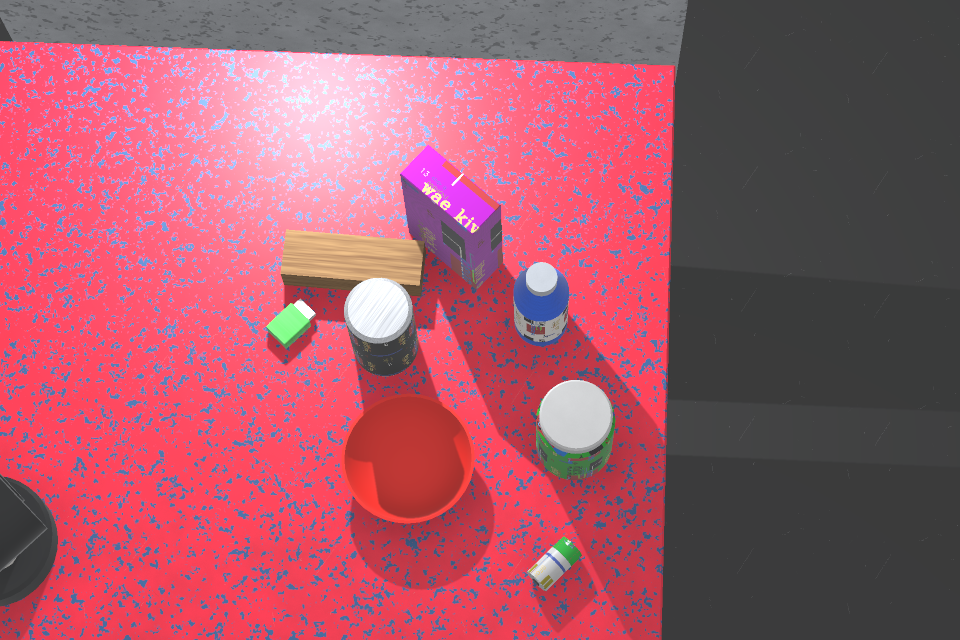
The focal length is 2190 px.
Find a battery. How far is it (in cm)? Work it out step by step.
Pixel: (554, 563)
Endpoints: (535, 582), (573, 544)
Span in the image = √((573 - 535)² + (582 - 544)²) = 54 px
Actual span ≈ 5.3 cm
Depth = focal length × actual span / span in the image = 2190 × 5.3 / 54 = 214.9 cm
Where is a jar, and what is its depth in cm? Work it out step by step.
Pixel: (575, 430)
Endpoints: (536, 430), (613, 430)
Span in the image = 613 - 536 = 77 px
Actual span ≈ 7.3 cm
Depth = focal length × actual span / span in the image = 2190 × 7.3 / 77 = 207.6 cm
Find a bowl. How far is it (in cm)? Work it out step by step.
Pixel: (407, 458)
Endpoints: (361, 505), (453, 412)
Span in the image = √((453 - 361)² + (505 - 412)²) = 131 px
Actual span ≈ 12.9 cm
Depth = focal length × actual span / span in the image = 2190 × 12.9 / 131 = 215.7 cm
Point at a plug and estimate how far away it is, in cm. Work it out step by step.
Pixel: (291, 323)
Endpoints: (275, 338), (308, 307)
Span in the image = √((308 - 275)² + (338 - 307)²) = 45 px
Actual span ≈ 4.7 cm
Depth = focal length × actual span / span in the image = 2190 × 4.7 / 45 = 228.7 cm
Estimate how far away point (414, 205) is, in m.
2.135
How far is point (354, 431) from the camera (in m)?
2.147
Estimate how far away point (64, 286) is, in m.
2.231
